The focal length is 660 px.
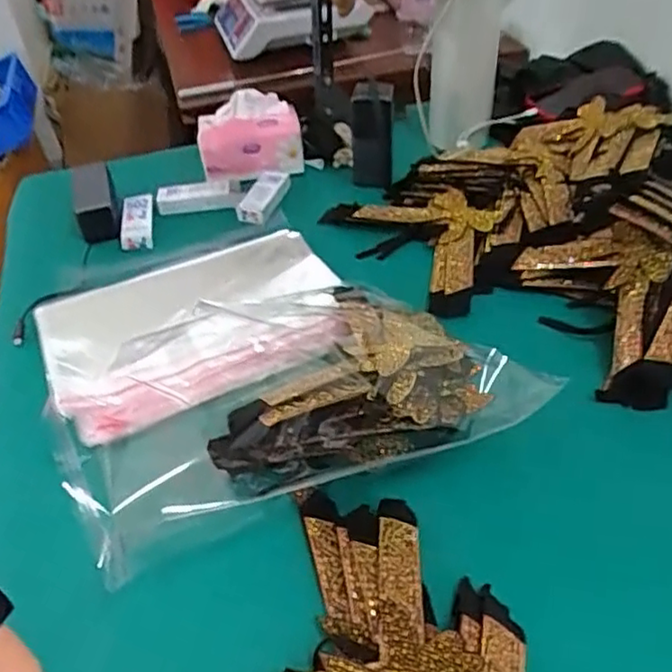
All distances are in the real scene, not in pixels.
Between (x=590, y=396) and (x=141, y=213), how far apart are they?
1.972 feet

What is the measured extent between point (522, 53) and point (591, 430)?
107.3cm

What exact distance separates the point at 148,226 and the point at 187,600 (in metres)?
0.499

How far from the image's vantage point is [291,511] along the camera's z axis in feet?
1.806

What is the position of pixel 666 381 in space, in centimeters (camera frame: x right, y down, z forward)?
(30.9, 4.3, 61.8)

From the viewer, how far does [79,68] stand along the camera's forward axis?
2.056 m

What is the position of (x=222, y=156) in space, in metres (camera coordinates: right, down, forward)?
(-0.164, -0.259, 0.951)

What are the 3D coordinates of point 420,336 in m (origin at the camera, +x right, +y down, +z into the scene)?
(0.075, 0.000, 0.585)

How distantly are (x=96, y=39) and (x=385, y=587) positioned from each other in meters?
2.176

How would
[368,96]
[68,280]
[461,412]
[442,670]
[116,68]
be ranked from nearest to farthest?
[442,670] → [461,412] → [68,280] → [368,96] → [116,68]

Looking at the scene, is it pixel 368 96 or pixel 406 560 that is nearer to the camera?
pixel 406 560

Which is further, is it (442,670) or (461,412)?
(461,412)

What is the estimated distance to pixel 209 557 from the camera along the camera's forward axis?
55.4 centimetres

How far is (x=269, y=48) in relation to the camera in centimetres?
129.8

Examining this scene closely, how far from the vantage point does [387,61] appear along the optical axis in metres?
1.393

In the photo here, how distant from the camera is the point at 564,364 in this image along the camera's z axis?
2.203ft

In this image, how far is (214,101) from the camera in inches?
45.91

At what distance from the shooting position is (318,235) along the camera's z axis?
87.5cm

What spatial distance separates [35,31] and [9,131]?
0.621m

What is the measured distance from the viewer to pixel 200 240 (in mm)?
875

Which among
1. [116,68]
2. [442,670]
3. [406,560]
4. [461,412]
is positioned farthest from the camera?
[116,68]

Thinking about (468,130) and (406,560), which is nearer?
(406,560)

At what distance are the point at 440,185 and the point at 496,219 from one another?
114mm
